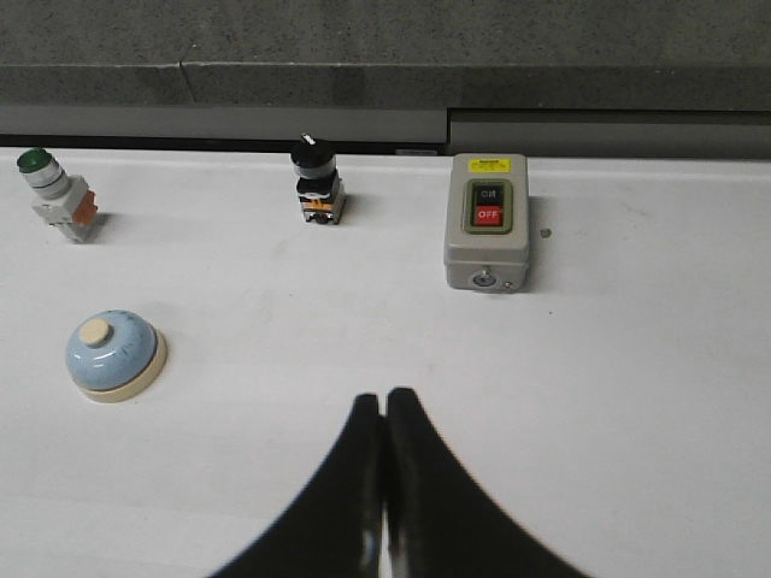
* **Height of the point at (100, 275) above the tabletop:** 0.0 centimetres
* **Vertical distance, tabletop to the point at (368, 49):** 9.5 centimetres
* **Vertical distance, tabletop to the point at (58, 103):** 5.5 centimetres
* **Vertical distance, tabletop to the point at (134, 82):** 8.0 centimetres
